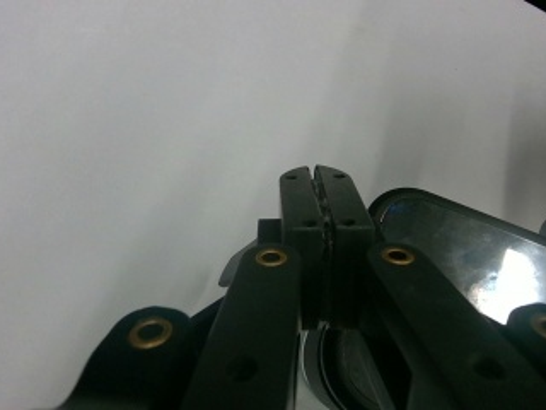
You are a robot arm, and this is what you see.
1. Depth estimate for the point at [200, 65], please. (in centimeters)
The camera is 23.5 cm from the point at [200, 65].
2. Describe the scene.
A black robot gripper with brass-coloured rings at its joints reaches over a plain, pale grey surface. To the right is a dark, glossy object with rounded corners and a bright reflection on it. Another dark, curved object is partly hidden beneath the gripper.
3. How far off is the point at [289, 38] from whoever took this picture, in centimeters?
About 26.4 cm from the camera.
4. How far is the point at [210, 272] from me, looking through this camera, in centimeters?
That's 18.7 cm.
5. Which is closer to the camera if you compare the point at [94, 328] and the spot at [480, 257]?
Going with the spot at [480, 257].
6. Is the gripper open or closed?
The gripper is closed or very nearly so, with just a thin gap between its fingertips.
